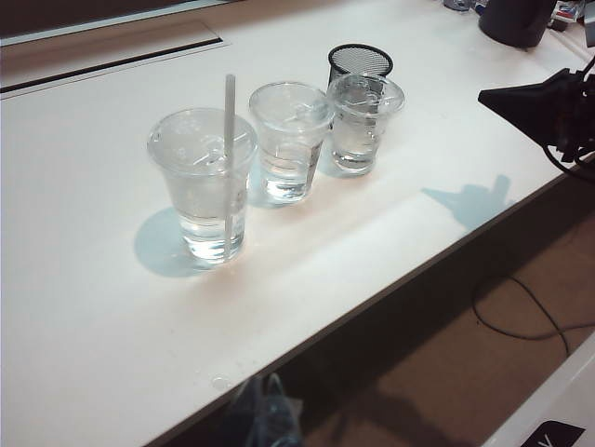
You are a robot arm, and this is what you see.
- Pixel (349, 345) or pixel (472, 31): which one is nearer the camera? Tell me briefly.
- Of pixel (349, 345) and pixel (472, 31), the one in front from the camera's view is pixel (472, 31).
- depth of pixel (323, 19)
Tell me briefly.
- Relative to the camera, pixel (323, 19) sits at a depth of 89.3 cm.
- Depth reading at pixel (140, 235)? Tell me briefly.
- Seen from the camera, pixel (140, 235) lies at a depth of 48.1 cm.
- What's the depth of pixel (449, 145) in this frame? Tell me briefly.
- Seen from the camera, pixel (449, 145) lies at a depth of 65.2 cm.
